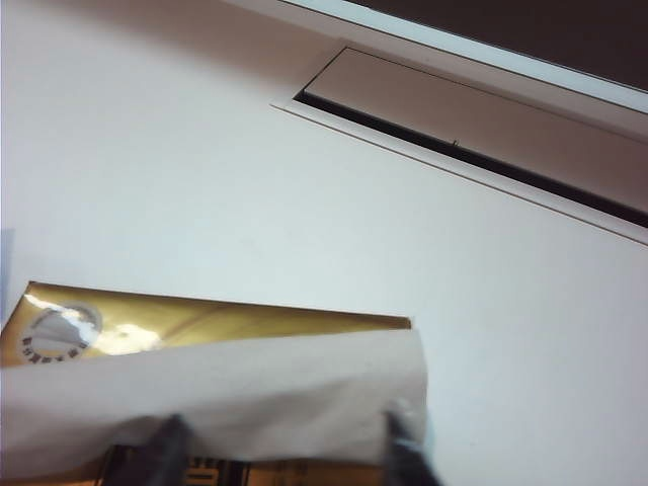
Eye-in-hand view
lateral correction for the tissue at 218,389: Left.
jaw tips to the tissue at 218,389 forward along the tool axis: 1 cm.
